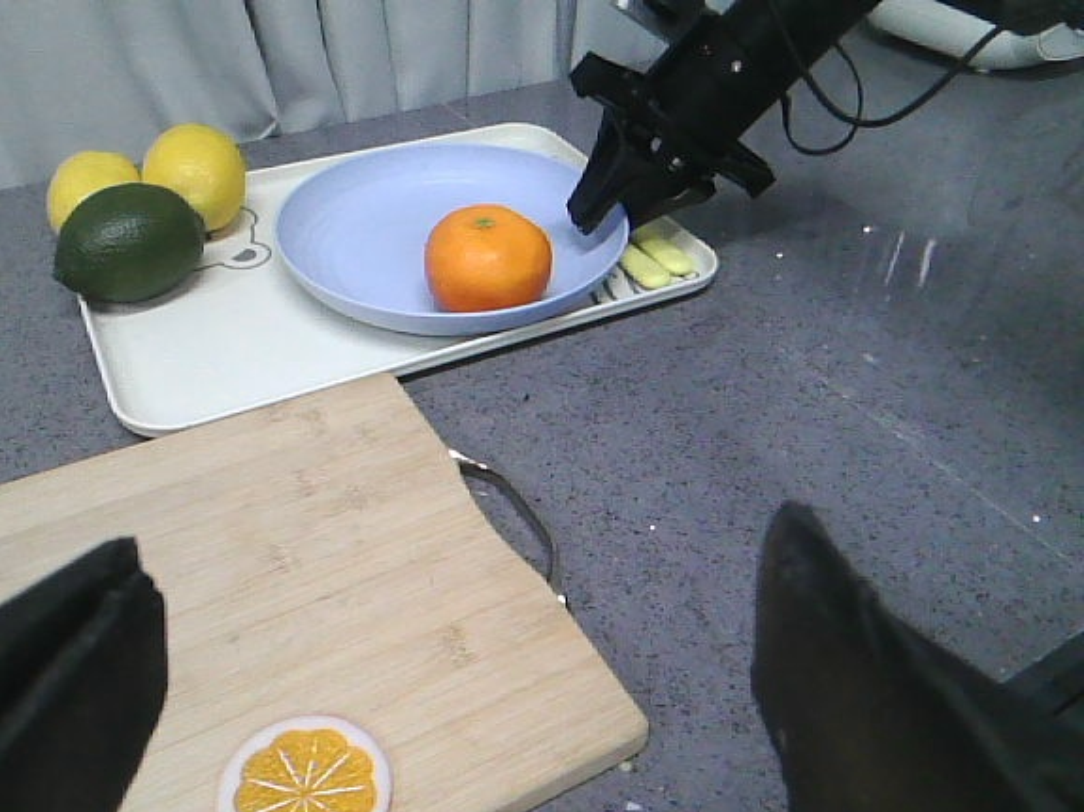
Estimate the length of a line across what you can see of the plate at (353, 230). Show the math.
True size ≈ 22.0 cm
Edges: (278, 239), (626, 239)
Size in the image = 626 - 278 = 348 px
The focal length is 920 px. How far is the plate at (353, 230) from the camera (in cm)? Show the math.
Depth = focal length * true size / size in the image = 920 * 22.0 / 348 = 58.2 cm
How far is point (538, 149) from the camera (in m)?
0.743
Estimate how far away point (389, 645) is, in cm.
36.6
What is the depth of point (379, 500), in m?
0.426
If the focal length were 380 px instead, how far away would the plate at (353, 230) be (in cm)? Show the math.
Depth = focal length * true size / size in the image = 380 * 22.0 / 348 = 24.0 cm
